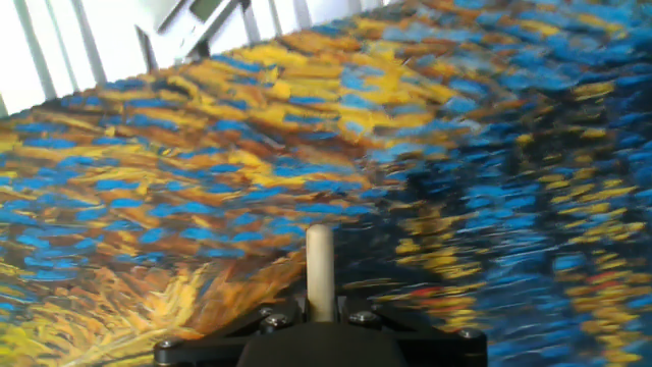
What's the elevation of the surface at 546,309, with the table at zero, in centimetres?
Around 0.0 centimetres

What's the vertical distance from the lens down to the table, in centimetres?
Around 36.2 centimetres

